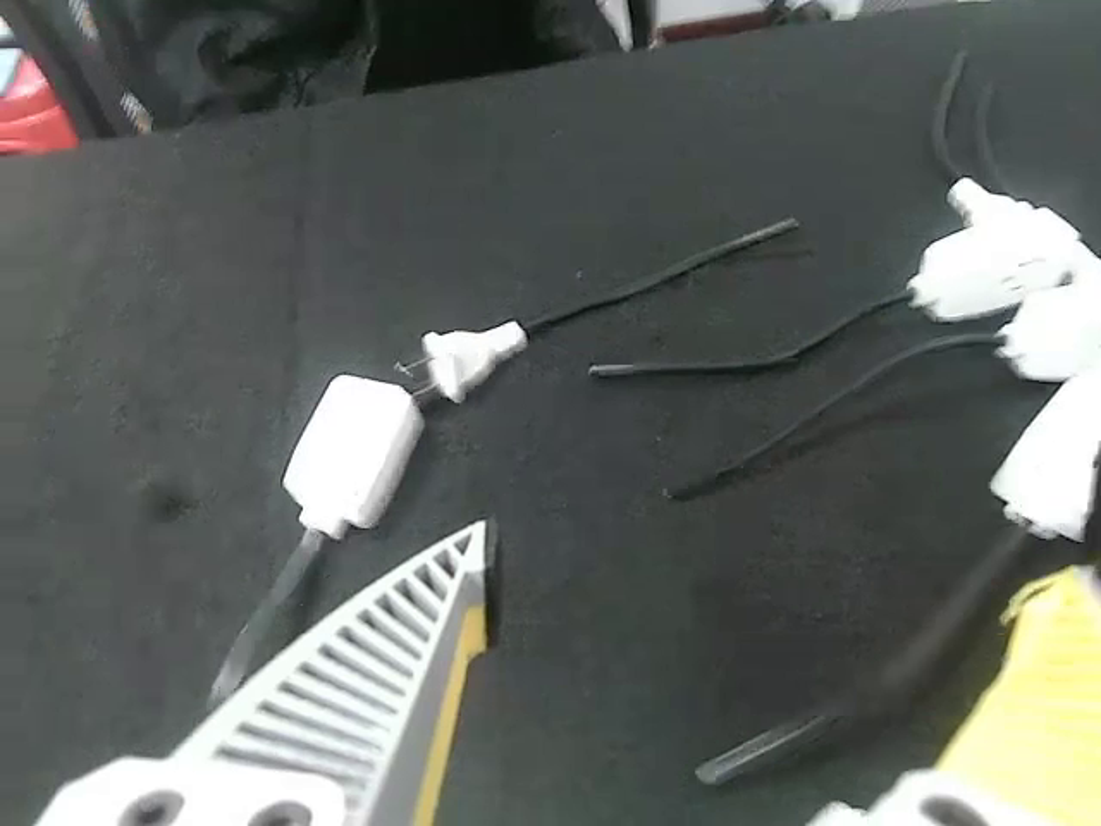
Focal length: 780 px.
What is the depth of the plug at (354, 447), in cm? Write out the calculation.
Physical span: about 6.1 cm
Endpoints: (314, 529), (387, 383)
Span in pixels = sqrt((387 - 314)^2 + (529 - 383)^2) = 163 px
Depth = focal length * physical span / span in pixels = 780 * 6.1 / 163 = 29.2 cm
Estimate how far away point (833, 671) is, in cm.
23.6
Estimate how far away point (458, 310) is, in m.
0.344
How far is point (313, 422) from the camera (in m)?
0.297
